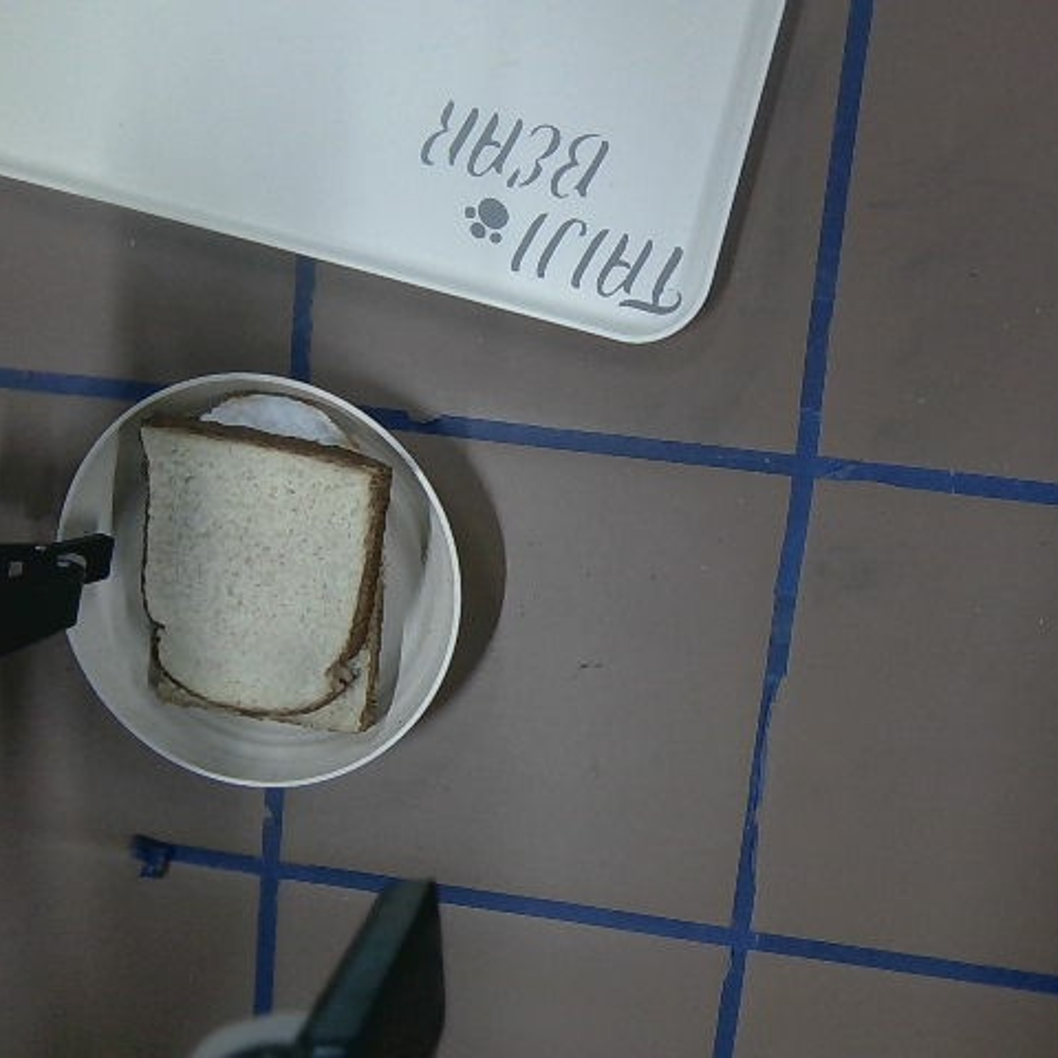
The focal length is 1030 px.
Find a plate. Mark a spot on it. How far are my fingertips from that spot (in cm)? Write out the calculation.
Where the fingertips would meet: pixel (745, 898), depth ≈ 16.0 cm
Plate: pixel (228, 748), depth ≈ 50.8 cm
Forward = object depth - fingertip depth = 50.8 - 16.0 = 34.8 cm
Right of the fingertips ≈ -23.1 cm
Down from the fingertips ≈ 5.1 cm
Straight-line distance = √(forward² + right² + down²) = √(34.8² + (-23.1)² + 5.1²) = 42.1 cm
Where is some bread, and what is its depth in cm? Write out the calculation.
Location: (265, 523)
Edges: (144, 566), (380, 581)
Size in pixels = √((380 - 144)² + (581 - 566)²) = 236 px
True size ≈ 11.3 cm
Distance from the camera = focal length × true size / size in pixels = 1030 × 11.3 / 236 = 49.3 cm
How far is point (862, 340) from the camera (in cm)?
46.6
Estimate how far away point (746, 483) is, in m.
0.480
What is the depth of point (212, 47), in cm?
47.2
